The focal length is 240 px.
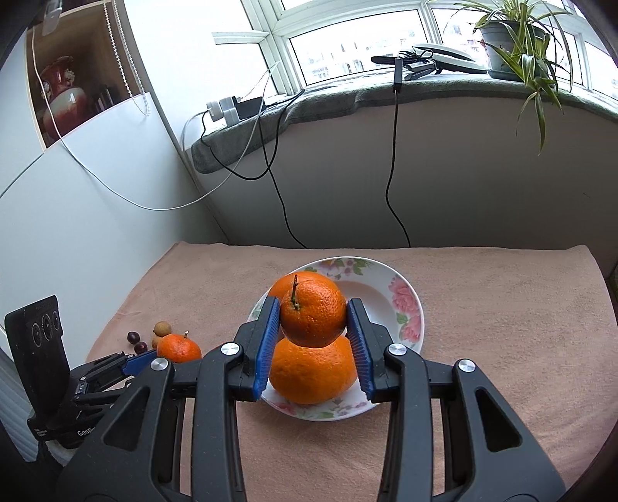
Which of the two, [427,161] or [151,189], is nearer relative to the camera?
[427,161]

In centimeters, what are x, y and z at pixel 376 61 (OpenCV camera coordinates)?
(11.5, -31.8, 31.2)

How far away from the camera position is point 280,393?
151mm

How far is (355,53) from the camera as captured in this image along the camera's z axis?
839 mm

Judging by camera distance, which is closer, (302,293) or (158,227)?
(302,293)

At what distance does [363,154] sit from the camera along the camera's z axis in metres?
0.364

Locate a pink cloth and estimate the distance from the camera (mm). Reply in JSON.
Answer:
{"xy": [502, 316], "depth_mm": 173}

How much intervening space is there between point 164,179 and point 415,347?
61.1cm

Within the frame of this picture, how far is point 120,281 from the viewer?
398 mm

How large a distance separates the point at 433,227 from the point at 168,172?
2.026 feet

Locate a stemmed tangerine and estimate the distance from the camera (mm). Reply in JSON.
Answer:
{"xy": [312, 318], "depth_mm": 109}

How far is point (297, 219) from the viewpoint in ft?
1.667

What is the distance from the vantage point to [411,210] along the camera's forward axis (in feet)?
1.294

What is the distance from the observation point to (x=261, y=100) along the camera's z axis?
452 millimetres

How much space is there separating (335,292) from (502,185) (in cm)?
37.5

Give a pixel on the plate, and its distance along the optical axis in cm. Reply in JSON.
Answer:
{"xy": [401, 294], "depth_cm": 21.5}

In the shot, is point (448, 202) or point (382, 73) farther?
point (382, 73)

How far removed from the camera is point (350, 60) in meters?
0.874

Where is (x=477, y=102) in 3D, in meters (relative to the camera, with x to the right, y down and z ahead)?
(0.244, -0.206, 0.236)

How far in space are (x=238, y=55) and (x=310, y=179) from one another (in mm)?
786
